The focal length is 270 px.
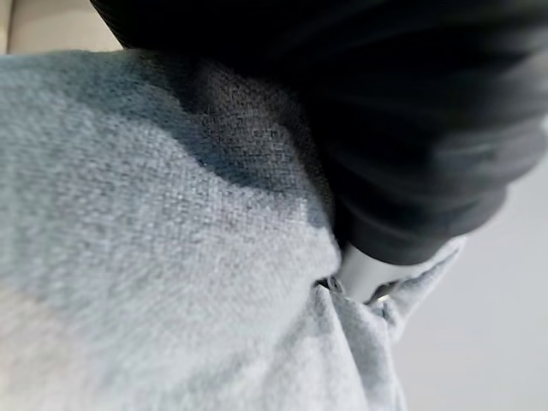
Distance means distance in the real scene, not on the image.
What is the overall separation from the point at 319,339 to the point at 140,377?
48mm

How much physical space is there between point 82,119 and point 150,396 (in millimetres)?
68

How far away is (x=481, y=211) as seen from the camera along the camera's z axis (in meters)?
0.08

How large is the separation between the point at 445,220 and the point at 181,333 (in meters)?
0.08

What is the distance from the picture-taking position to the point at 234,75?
0.201 ft

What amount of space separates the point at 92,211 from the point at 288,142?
0.152 ft

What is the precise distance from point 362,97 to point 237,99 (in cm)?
2.9

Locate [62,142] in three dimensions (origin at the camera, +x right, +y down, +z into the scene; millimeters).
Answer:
(-48, -17, 59)

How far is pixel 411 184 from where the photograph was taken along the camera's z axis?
0.07 metres

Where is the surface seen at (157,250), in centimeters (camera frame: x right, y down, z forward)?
(-2.9, 0.7, 6.5)

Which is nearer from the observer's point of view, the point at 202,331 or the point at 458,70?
the point at 458,70

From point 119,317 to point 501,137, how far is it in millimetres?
95

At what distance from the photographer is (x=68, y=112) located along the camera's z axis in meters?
0.06

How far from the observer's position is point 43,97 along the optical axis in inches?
2.39

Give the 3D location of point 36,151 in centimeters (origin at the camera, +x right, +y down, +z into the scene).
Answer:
(-5.2, -1.5, 5.7)

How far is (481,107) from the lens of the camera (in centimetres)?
5.4

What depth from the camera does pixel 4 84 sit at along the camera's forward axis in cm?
5.8

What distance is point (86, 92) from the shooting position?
0.07 meters

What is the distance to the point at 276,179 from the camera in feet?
0.21
